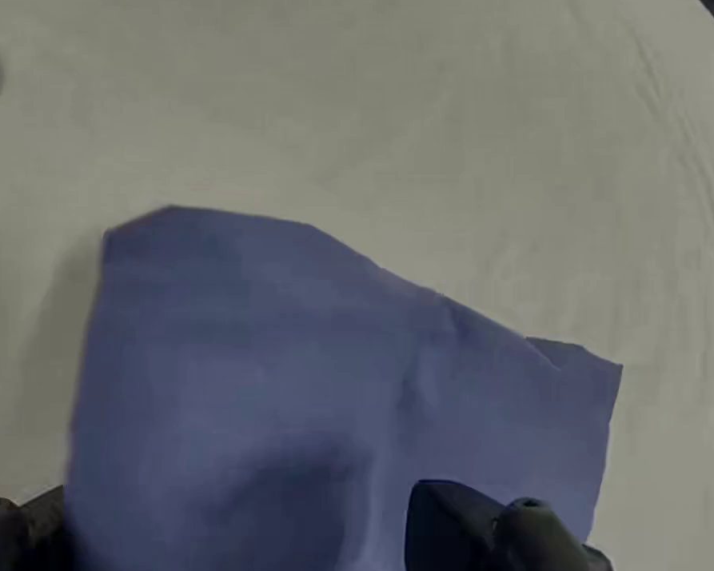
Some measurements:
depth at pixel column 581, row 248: 27.0 cm
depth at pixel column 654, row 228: 31.1 cm
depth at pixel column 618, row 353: 27.2 cm
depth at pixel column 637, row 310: 28.4 cm
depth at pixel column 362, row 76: 22.6 cm
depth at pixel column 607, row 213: 28.5 cm
